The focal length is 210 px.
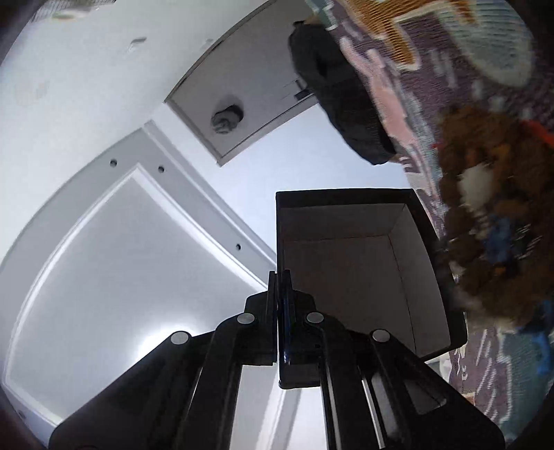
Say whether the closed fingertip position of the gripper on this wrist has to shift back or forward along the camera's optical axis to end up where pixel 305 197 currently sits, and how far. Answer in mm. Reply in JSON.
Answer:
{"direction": "forward", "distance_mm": 34}

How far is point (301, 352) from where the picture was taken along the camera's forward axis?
2.57 inches

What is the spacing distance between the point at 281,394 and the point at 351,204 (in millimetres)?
2500

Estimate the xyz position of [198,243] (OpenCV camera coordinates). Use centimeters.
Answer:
(-76.3, 20.8, 196.0)

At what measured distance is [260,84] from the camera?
1.370 m

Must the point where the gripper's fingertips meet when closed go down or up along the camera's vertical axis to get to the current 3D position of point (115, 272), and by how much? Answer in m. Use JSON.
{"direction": "down", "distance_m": 0.352}

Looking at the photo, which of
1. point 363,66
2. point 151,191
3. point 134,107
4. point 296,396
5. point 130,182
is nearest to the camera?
point 363,66

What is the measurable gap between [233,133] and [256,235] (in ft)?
3.924

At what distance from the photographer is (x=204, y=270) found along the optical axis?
6.244 ft

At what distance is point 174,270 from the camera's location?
65.51 inches

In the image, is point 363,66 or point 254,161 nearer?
point 363,66

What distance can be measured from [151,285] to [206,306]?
0.561 metres

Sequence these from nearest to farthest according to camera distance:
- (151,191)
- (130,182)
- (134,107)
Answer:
(134,107)
(130,182)
(151,191)

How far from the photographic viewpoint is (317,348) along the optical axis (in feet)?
0.215

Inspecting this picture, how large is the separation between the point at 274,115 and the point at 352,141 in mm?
1134

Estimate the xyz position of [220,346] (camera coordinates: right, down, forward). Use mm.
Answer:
(-19, 42, 61)

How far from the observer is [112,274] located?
120.9 centimetres

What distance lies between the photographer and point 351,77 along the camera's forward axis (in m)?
0.416

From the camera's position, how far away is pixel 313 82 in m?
0.513

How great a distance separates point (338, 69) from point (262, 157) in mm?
1448

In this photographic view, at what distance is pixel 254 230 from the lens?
2455 millimetres

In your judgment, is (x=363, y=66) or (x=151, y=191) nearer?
(x=363, y=66)

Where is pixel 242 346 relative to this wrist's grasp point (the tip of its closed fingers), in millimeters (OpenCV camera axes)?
(-14, 10, -61)

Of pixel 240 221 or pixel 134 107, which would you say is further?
pixel 240 221

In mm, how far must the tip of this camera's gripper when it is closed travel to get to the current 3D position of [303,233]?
64

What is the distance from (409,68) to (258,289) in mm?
2461

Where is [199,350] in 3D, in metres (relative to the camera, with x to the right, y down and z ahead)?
(-0.029, 0.049, 0.066)
